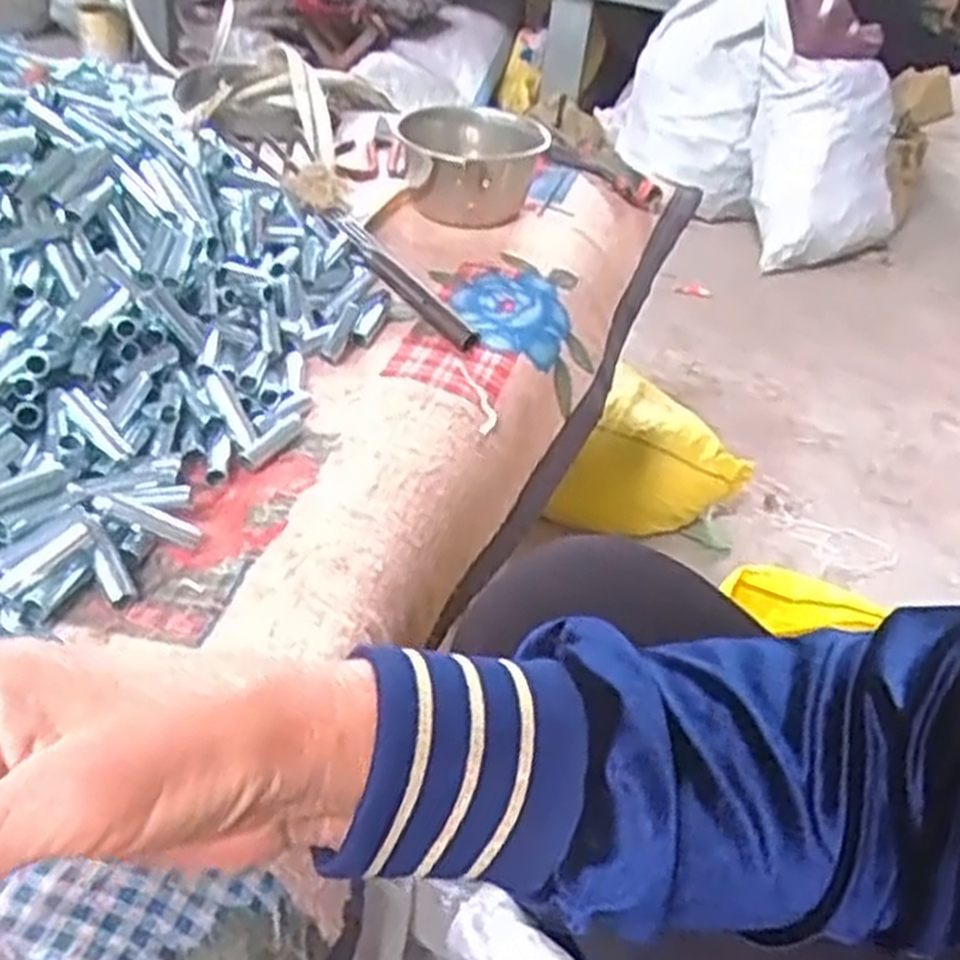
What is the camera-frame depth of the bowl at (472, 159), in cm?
80.9
